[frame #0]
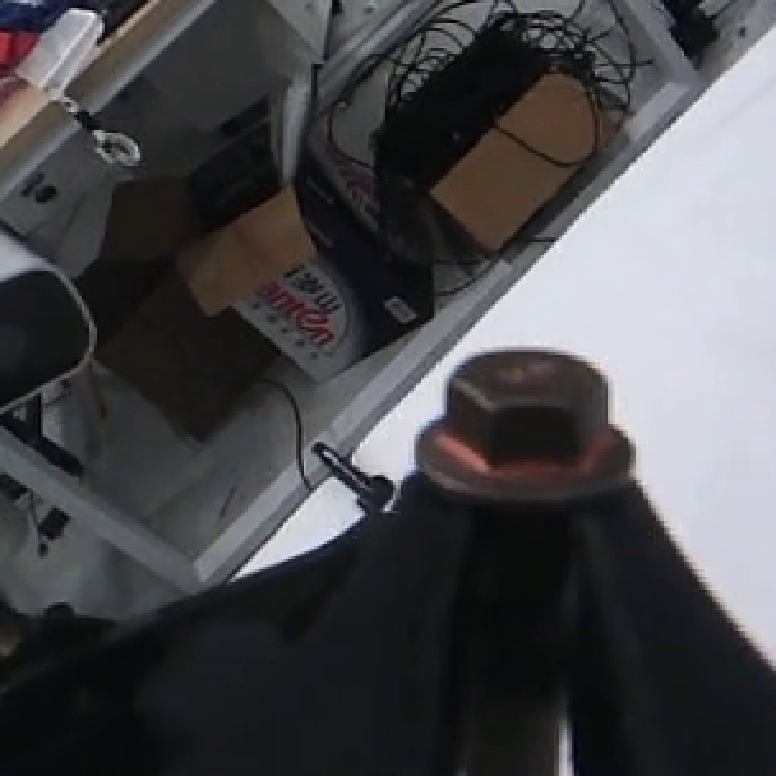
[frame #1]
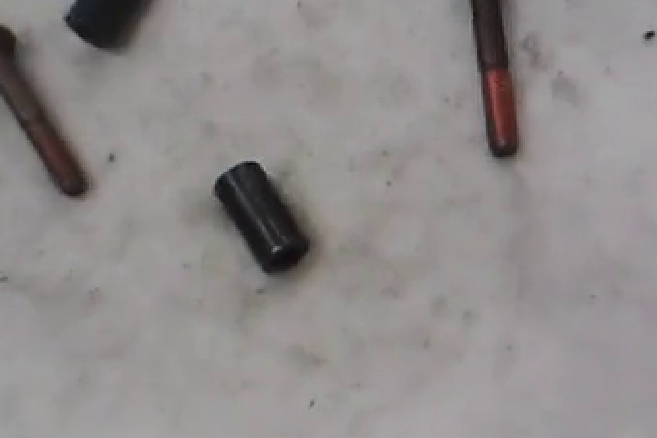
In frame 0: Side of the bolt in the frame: right.
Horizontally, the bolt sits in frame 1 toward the right.
